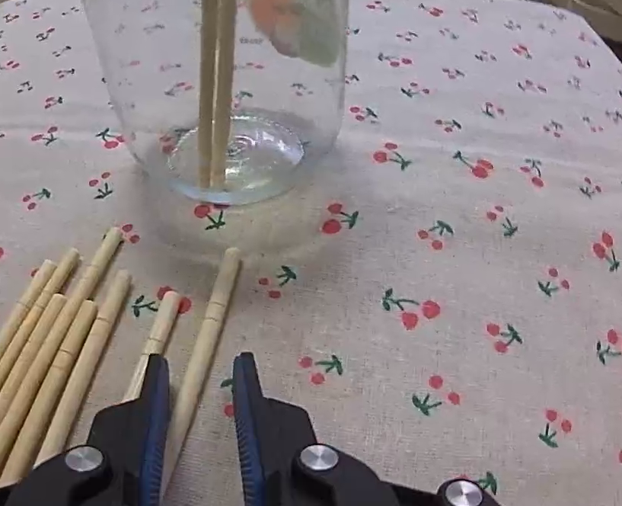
Operator: How far does the jar label near column 293, row 8 lie from the point of view of this shot? Give it in millimetres.
Robot: 119
Operator: How far does the table near column 542, row 278 lie from the point of view of this shot? Give it in millimetres.
Robot: 156
Operator: How far does the loose chopsticks near column 46, row 393 lie from the point of view of this shot? Give it in millimetres.
Robot: 116
Operator: How far does the point at column 16, row 139 lie from the point of view of this shot? Give it in millimetres.
Robot: 192
Operator: How far does the point at column 206, row 366 lie from the point of view of this shot? Give it in millimetres.
Robot: 131
Operator: How far does the point at column 155, row 305 lie from the point of view of this shot? Give it in millimetres.
Robot: 143
Operator: What's the spatial distance between the loose chopsticks near column 46, row 393 and the point at column 37, row 205? Give it in millimetres.
Robot: 87
